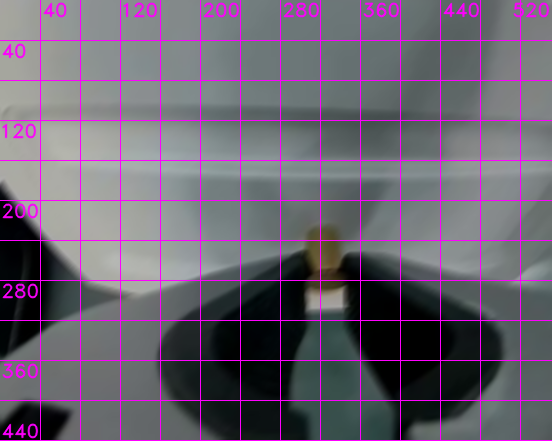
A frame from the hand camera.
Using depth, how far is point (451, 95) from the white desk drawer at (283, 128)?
Around 7.4 cm.

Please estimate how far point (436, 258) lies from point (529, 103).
About 11.1 cm, straight-line.

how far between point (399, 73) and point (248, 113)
My estimate is 6.3 cm.

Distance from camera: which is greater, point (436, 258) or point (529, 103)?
Point (436, 258), I'd say.

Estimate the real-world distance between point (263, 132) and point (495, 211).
Around 14.6 cm, point to point.

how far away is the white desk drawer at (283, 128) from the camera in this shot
The camera is 10.0 cm from the white desk drawer at (283, 128).

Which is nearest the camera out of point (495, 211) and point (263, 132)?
Point (263, 132) sits closer.

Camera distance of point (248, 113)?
Roughly 9.7 cm.

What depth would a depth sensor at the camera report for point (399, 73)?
Roughly 7.7 cm from the viewpoint.

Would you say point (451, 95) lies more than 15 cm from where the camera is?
no

